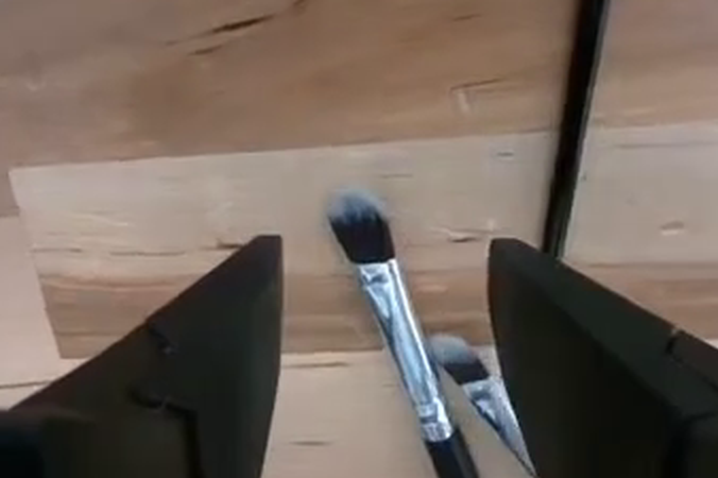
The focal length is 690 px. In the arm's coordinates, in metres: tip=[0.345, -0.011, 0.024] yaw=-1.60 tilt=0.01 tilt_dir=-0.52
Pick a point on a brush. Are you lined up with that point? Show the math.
Brush: at (360, 222)
Where the gripper would land: (374, 227)
Offset right in the image: about -0.002 m
Offset up in the image: about 0.001 m
Image right, in the arm's axes = (cos(yaw), sin(yaw)) = (cos(-1.60), sin(-1.60)) = (-0.029, -1.000)
Image up, in the arm's axes = (-sin(yaw), cos(yaw)) = (1.000, -0.029)
Move = offset right * image right + offset up * image up = -0.002 * (-0.029, -1.000) + 0.001 * (1.000, -0.029) = (0.001, 0.002) m
New position = tip + move = (0.345, -0.011) + (0.001, 0.002) = (0.346, -0.009) m
Length of the move = sqrt(0.001^2 + 0.002^2) = 0.002 m
Lined up (within 0.02 m)? 0.002 < 0.02, so yes
